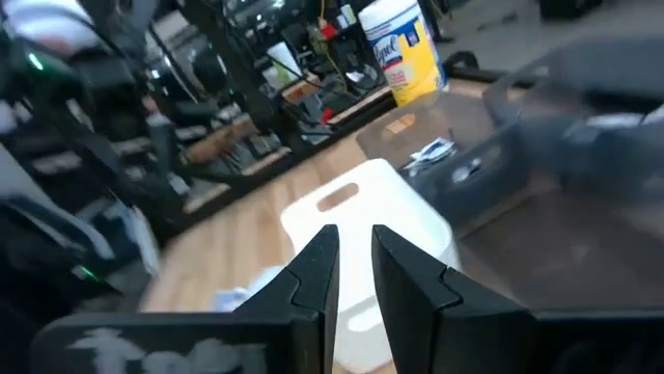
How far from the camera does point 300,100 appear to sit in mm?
1754

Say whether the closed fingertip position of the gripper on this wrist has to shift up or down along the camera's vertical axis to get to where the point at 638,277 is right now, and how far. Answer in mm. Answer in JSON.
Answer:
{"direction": "down", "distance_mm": 47}

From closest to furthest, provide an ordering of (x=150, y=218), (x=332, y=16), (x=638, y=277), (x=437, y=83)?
(x=638, y=277)
(x=437, y=83)
(x=150, y=218)
(x=332, y=16)

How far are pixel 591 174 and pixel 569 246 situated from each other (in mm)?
67

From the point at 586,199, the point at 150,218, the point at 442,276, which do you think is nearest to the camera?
the point at 442,276

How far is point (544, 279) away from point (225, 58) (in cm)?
63.6

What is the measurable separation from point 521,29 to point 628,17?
925mm

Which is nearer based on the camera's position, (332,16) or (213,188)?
(213,188)

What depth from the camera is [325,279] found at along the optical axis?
7.0 centimetres

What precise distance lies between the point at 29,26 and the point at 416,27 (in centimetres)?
54.3

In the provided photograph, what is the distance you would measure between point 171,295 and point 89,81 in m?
0.366

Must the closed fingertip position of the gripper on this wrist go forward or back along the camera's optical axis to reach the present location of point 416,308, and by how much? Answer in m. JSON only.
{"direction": "back", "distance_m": 0.037}

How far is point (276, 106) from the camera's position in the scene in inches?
28.14

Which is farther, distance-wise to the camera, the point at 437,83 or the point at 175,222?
the point at 175,222

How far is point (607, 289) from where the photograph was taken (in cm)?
24.1

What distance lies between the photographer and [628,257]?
0.824ft

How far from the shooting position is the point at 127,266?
2.597ft

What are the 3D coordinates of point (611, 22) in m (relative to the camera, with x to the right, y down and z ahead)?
(2.077, -1.205, 2.460)

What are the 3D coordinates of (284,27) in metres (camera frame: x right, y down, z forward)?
(-0.561, -1.913, 4.057)

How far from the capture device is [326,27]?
3873mm

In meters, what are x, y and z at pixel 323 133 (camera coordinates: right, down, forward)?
(-0.018, -0.121, 0.784)

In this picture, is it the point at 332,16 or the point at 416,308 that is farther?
the point at 332,16

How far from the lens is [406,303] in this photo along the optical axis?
0.077 m

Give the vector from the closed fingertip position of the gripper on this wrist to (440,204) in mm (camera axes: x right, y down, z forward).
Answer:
(97, 0, 221)

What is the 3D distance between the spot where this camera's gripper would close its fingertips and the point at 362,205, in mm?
312

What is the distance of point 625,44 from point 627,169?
19.2cm

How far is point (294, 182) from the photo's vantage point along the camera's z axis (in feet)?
2.291
